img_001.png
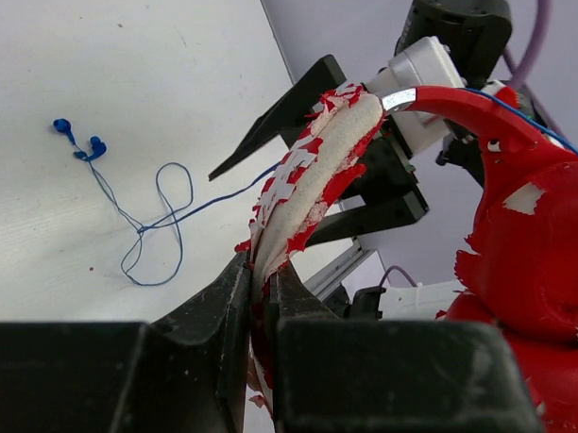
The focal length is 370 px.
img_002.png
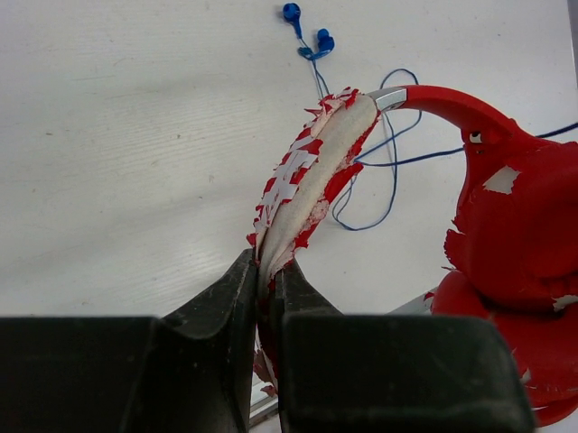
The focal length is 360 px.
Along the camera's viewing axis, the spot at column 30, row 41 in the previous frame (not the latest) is 42.2 cm out.
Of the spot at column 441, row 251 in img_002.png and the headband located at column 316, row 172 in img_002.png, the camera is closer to the headband located at column 316, row 172 in img_002.png.
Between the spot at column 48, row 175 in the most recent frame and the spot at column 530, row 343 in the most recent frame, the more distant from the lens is the spot at column 48, row 175 in the most recent frame.
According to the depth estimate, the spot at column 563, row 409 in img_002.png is 14.5 cm from the camera.
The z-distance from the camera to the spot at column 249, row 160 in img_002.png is 33.1 cm.
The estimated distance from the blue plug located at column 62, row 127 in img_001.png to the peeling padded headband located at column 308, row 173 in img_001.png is 40.7 cm.
